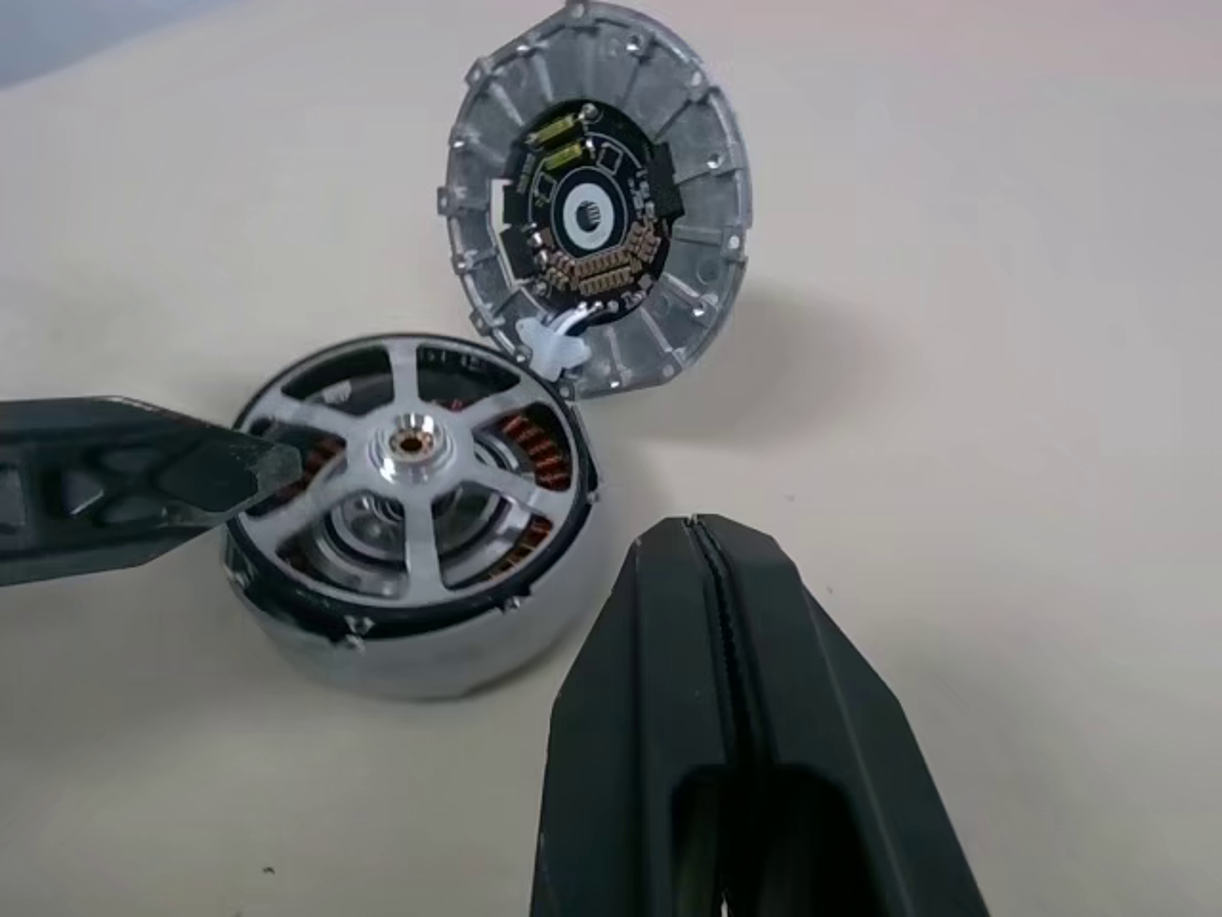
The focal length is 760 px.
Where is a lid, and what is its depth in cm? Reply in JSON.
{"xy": [596, 195], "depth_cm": 19.3}
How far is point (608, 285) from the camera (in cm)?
19.9
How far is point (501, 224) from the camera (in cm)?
20.3
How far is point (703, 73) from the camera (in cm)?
16.9
